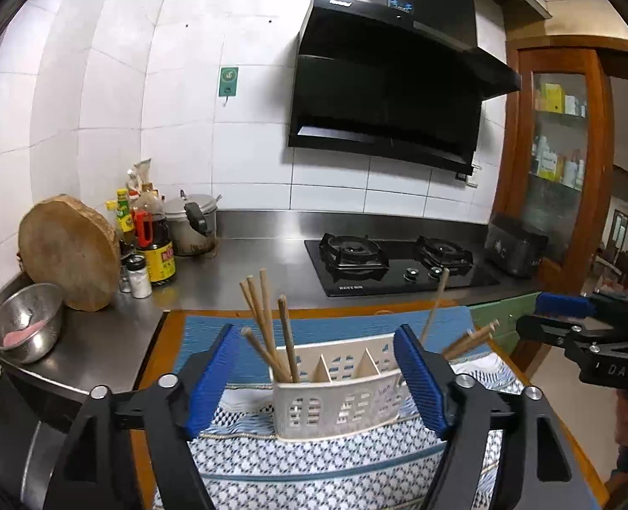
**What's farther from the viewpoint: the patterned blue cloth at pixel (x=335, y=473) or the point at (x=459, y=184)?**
The point at (x=459, y=184).

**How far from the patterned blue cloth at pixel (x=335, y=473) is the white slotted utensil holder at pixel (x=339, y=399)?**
About 12.3cm.

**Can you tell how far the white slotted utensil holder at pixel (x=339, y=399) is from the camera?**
About 26.6cm.

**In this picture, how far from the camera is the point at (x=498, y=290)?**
About 81.6cm.

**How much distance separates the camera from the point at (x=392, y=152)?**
About 99.9cm.

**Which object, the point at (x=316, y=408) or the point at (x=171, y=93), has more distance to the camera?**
The point at (x=171, y=93).

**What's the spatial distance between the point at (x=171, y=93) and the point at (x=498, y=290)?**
About 150.5cm.

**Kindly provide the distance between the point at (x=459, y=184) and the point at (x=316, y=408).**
About 130.4cm.

